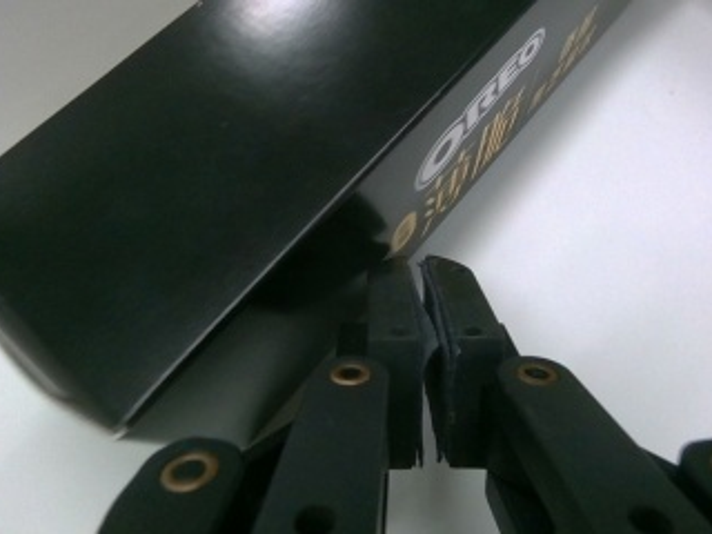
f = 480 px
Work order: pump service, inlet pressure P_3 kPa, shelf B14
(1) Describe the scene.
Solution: A black box with OREO printed on its side lies diagonally on a pale, plain surface. A black gripper with brass-coloured rings at its joints reaches in from the bottom, its two jaws close together beside the box.
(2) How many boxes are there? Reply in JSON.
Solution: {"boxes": 1}
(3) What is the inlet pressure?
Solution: The inlet pressure is P_3 kPa.
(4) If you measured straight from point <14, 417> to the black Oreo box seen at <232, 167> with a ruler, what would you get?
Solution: 3.6 inches
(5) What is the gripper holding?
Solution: Nothing clearly held
